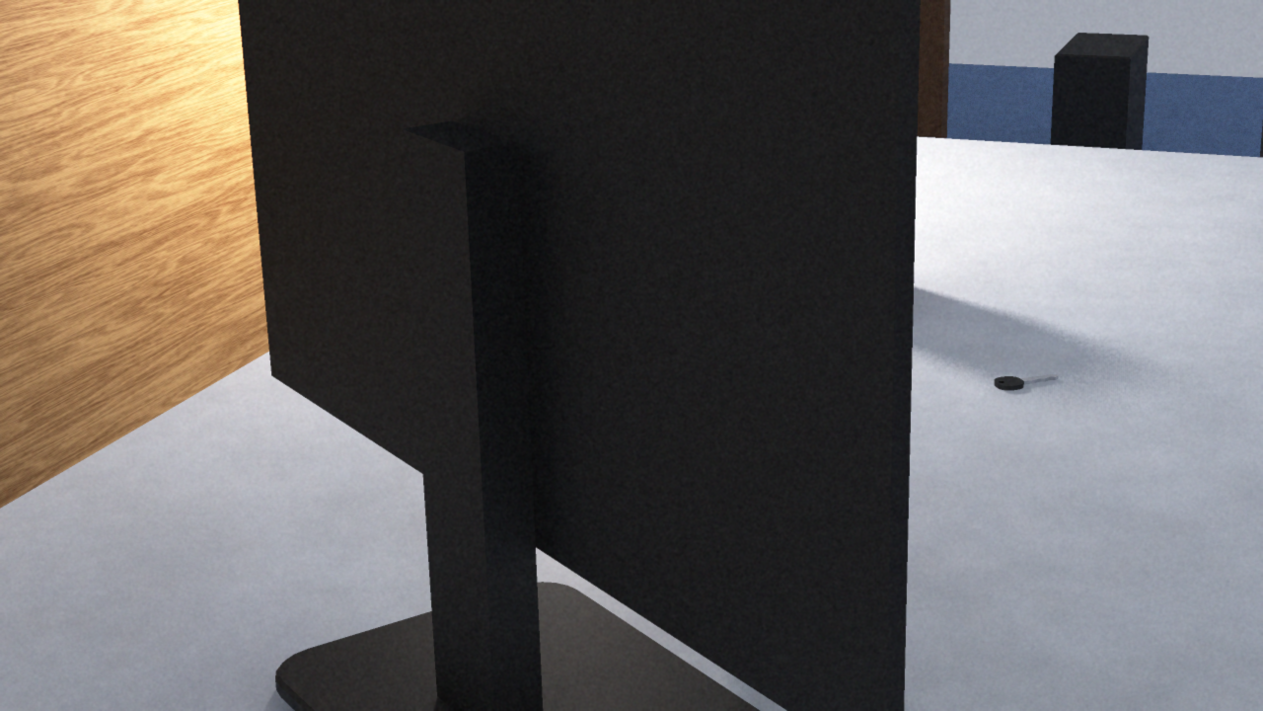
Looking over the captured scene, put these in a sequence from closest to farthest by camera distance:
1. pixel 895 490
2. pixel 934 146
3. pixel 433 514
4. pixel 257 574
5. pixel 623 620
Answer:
1. pixel 895 490
2. pixel 433 514
3. pixel 623 620
4. pixel 257 574
5. pixel 934 146

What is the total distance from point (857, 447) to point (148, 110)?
48.67 inches

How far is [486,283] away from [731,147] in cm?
16.7

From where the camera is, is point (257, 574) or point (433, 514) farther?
point (257, 574)

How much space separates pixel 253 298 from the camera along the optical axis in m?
1.943

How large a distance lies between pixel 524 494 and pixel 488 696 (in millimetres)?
96

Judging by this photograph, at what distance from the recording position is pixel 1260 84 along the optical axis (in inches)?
211.16

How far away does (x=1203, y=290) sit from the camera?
1.515 m

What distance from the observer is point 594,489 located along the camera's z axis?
806 millimetres

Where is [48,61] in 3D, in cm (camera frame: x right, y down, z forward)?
(-48.1, -24.2, 161.7)

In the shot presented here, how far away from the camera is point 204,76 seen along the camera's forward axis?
1827mm

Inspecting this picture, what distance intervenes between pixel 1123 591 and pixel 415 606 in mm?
371

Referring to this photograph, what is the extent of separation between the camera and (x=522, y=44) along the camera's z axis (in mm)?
783

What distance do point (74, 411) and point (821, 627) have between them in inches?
45.09

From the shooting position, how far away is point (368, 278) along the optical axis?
0.951 metres

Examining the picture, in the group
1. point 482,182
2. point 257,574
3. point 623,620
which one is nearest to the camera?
point 482,182

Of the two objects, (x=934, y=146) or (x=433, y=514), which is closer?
(x=433, y=514)

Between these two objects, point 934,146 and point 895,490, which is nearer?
point 895,490

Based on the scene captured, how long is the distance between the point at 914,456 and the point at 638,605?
450mm

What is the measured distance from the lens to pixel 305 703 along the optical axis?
91.4 centimetres

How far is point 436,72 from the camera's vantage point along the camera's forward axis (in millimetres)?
849

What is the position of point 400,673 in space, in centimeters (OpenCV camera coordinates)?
(-11.1, 15.2, 93.9)

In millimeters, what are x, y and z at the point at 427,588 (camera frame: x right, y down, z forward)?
(-109, 125, 1050)
